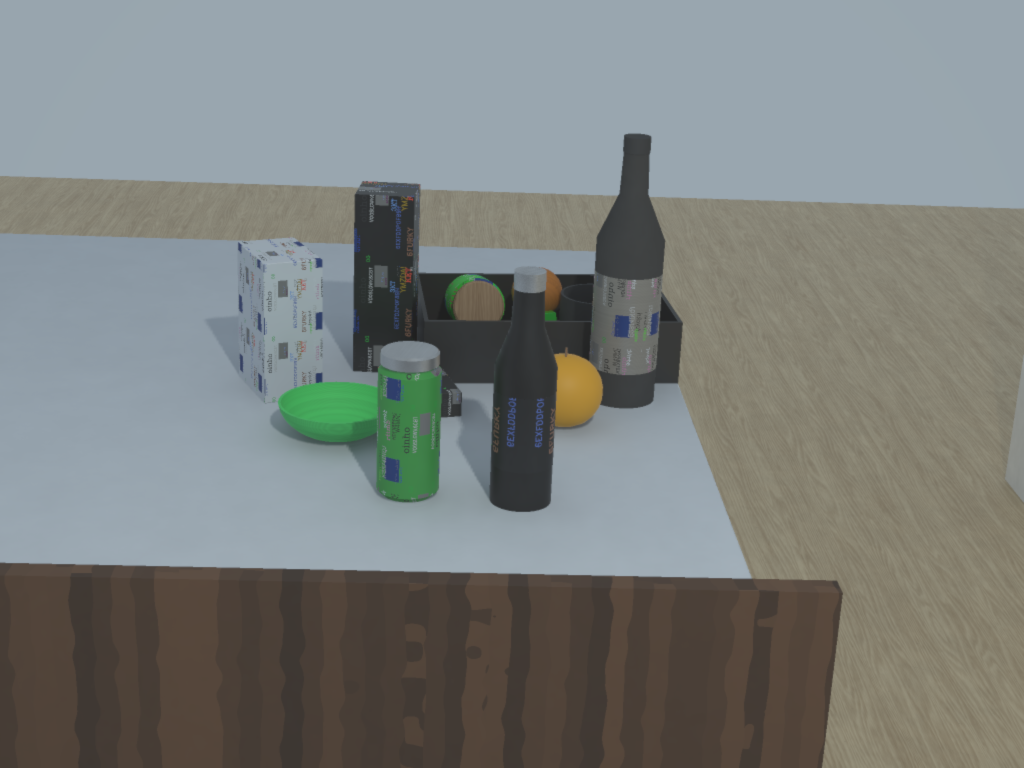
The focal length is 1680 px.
What depth does the camera see pixel 651,681 at?
Answer:
I'd say 4.0ft.
Which object has the greater depth, the jar at 408,421 or pixel 462,360?
Answer:
It's pixel 462,360.
So how far is the bottle at 628,286 from pixel 557,349?
Answer:
I'd say 0.5ft.
